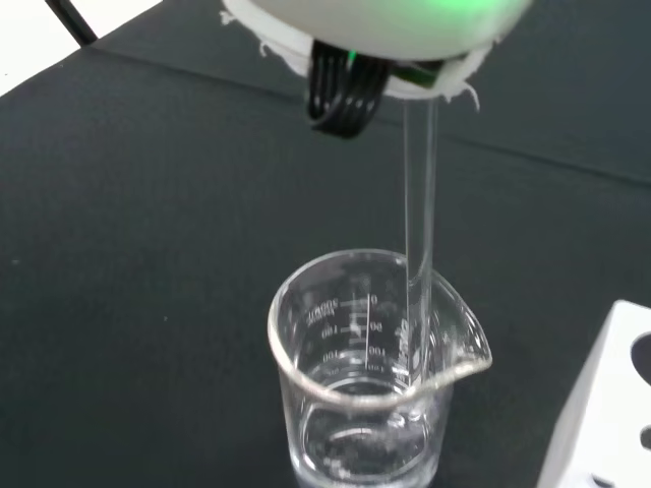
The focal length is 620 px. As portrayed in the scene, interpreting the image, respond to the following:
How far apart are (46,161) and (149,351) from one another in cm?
19.6

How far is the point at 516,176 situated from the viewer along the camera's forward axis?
1.370 feet

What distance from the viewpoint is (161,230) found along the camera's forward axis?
0.386 metres

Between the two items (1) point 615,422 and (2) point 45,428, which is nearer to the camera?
(1) point 615,422

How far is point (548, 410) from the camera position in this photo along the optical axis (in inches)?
11.48

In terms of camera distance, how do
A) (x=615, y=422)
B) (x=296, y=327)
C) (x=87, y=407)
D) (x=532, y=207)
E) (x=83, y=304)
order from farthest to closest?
(x=532, y=207)
(x=83, y=304)
(x=87, y=407)
(x=296, y=327)
(x=615, y=422)

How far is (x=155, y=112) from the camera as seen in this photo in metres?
0.484

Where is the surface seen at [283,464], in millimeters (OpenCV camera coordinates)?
(-20, 97, 275)

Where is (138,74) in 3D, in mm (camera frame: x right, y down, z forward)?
(-159, -144, 526)

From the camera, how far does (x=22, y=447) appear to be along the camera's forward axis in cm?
28.3

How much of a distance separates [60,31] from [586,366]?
57.8 centimetres

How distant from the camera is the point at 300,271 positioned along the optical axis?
22.3cm

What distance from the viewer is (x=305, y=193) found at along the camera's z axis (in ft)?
1.341

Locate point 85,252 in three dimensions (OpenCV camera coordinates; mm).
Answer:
(-144, 5, 373)

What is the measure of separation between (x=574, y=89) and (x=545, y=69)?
0.037 metres

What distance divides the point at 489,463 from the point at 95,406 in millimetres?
184

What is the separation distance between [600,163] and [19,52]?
20.94 inches

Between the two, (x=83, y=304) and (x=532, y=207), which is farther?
(x=532, y=207)

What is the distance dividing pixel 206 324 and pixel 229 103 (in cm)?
22.3

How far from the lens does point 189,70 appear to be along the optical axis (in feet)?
1.736

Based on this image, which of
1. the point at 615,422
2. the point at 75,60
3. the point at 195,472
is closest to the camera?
the point at 615,422

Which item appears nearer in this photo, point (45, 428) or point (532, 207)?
point (45, 428)

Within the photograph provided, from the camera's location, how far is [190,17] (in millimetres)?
603
